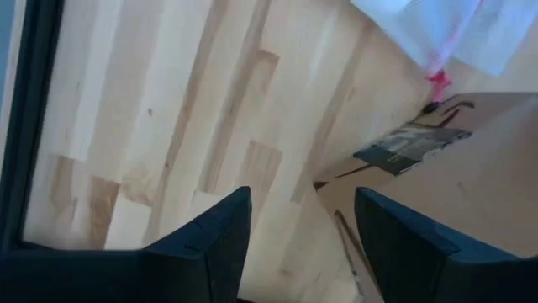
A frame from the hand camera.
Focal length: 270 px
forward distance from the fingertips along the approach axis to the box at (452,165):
11.6 cm
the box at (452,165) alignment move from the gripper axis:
Right by 14.3 cm and down by 3.2 cm
